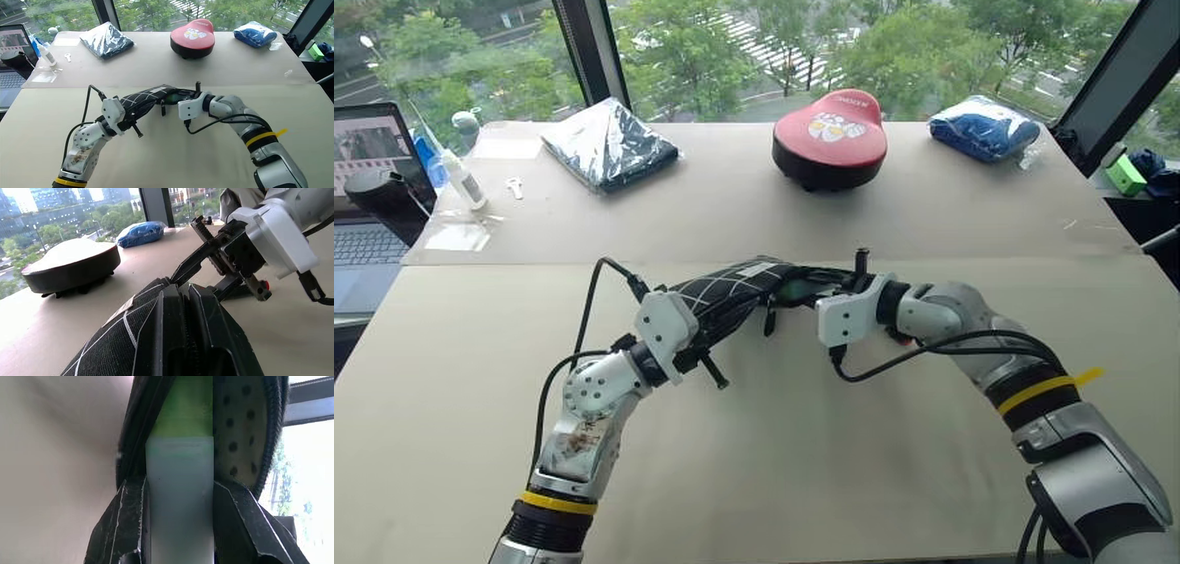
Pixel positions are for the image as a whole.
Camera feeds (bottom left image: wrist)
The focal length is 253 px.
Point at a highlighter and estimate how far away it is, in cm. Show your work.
Pixel: (182, 467)
Endpoints: (147, 474), (212, 474)
Apparent size = 212 − 147 = 65 px
Actual size ≈ 2.3 cm
Distance = focal length × actual size / apparent size = 253 × 2.3 / 65 = 9.0 cm
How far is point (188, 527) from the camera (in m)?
0.087
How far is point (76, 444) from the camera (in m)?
0.137
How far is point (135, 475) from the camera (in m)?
0.091
